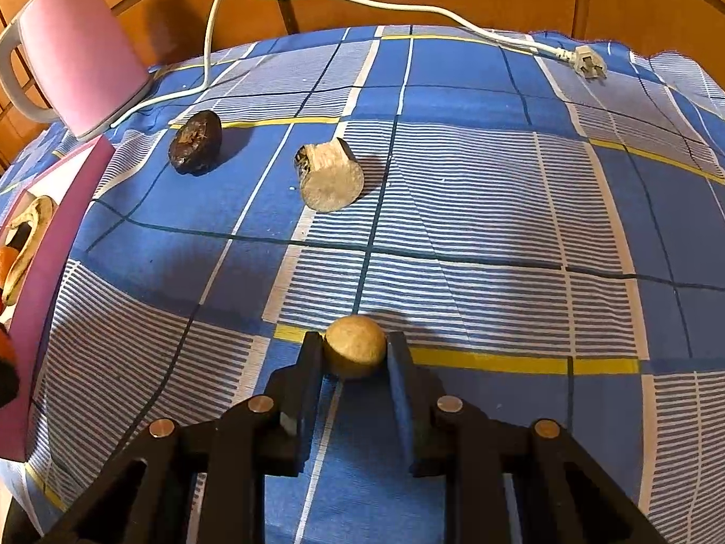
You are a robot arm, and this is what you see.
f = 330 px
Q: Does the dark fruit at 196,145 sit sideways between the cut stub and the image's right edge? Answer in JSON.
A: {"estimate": "no"}
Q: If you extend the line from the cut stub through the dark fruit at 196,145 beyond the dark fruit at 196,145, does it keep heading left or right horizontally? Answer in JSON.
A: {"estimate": "left"}
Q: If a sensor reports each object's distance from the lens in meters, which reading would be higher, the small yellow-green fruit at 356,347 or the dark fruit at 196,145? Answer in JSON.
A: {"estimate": "the dark fruit"}
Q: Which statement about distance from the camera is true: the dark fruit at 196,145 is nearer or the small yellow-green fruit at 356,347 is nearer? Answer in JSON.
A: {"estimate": "the small yellow-green fruit is nearer"}
